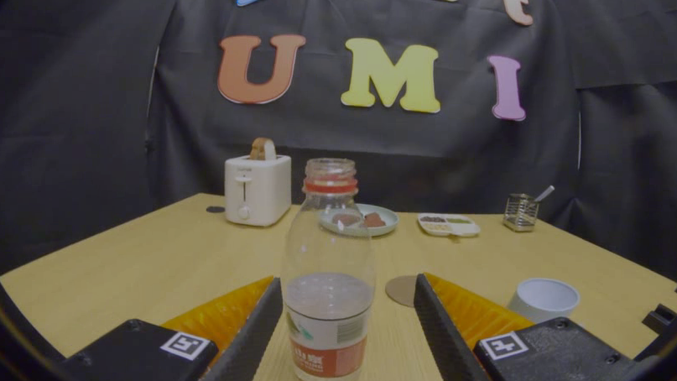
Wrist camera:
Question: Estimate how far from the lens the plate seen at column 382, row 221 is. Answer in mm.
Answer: 668

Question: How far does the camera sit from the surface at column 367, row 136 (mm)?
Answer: 855

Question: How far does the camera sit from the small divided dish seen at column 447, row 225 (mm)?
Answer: 652

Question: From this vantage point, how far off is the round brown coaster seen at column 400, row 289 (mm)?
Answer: 370

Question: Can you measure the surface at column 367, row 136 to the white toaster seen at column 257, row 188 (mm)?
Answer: 432

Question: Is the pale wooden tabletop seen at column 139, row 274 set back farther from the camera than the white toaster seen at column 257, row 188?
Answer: no

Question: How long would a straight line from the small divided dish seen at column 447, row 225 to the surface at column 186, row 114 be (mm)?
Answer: 929

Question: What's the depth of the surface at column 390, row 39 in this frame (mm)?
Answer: 812

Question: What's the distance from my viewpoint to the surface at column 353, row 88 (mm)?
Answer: 836

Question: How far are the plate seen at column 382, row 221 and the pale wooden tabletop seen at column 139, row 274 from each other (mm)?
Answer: 549

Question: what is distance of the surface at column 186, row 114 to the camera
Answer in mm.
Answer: 813

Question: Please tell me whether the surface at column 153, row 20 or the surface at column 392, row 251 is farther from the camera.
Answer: surface at column 153, row 20

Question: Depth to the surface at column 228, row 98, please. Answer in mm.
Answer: 824

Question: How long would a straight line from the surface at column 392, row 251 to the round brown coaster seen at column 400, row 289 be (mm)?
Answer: 159

